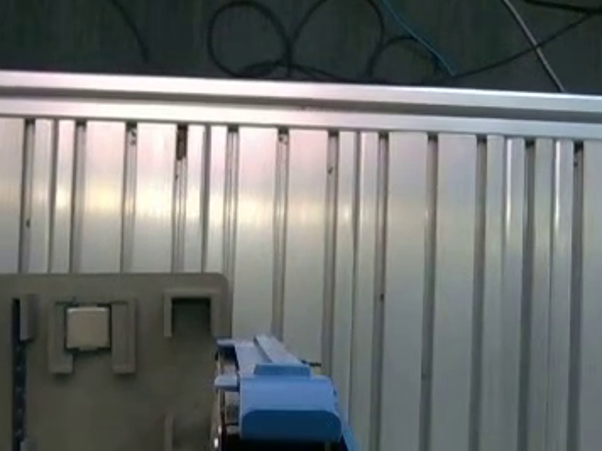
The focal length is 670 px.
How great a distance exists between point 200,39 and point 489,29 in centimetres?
61.0

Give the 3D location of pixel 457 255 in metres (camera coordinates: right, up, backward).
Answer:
(0.123, -0.025, -0.550)

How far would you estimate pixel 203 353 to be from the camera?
505 millimetres

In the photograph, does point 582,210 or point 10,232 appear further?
point 582,210

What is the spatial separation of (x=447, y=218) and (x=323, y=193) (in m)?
0.101

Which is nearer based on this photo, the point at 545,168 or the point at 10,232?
the point at 10,232

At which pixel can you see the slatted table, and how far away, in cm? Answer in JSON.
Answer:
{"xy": [501, 301], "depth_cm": 55.2}

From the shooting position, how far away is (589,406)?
21.78 inches

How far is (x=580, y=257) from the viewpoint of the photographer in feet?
1.857

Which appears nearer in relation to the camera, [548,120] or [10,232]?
[10,232]

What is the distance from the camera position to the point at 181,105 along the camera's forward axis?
535 millimetres

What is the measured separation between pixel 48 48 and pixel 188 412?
108.4 cm

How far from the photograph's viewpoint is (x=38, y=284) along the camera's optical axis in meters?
0.493

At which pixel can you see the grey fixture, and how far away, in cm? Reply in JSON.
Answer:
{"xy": [90, 401], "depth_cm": 49.1}

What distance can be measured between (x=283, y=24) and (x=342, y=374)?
1.049 metres

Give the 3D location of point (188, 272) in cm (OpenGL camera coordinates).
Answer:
(-8.7, -3.7, -51.2)

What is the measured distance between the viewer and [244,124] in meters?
0.538

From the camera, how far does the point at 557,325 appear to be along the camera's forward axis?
0.556 meters

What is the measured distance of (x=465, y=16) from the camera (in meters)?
1.489
